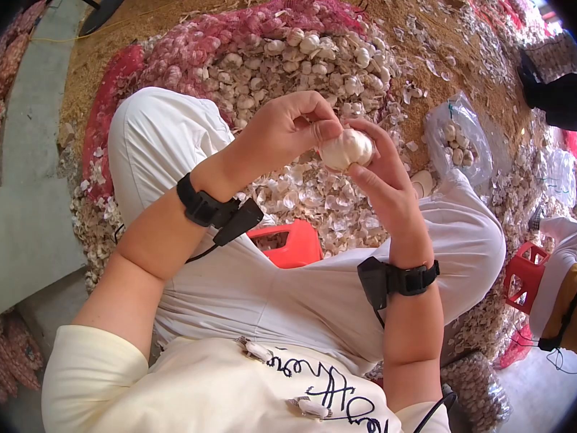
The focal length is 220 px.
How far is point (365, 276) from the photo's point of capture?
257mm

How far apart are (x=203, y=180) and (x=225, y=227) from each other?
71mm

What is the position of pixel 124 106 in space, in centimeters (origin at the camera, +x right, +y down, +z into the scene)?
(-25.1, -17.2, 24.1)

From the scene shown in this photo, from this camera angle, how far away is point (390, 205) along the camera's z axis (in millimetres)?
206

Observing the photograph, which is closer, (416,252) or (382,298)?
(416,252)

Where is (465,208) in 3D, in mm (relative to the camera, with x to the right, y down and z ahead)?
(342, -17, 329)

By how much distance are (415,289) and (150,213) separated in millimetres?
332

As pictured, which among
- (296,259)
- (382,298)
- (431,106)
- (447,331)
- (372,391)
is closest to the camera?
(372,391)

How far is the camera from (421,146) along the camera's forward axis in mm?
670

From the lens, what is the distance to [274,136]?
0.201 metres

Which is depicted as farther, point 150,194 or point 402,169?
point 150,194

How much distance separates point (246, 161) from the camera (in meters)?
0.210

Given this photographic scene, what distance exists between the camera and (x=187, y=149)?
0.319m

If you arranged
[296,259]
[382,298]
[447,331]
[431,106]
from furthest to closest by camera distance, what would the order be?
[447,331] → [431,106] → [296,259] → [382,298]

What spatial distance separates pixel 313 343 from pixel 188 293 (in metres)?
0.203

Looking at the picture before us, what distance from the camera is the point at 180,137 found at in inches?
11.97

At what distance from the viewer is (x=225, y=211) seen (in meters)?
0.258

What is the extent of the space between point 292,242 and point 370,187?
0.342m

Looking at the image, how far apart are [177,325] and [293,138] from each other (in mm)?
310

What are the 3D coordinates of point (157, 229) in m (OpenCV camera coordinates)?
(-0.155, 0.014, 0.230)

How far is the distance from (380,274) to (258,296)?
0.571 feet

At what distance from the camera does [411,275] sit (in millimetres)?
228
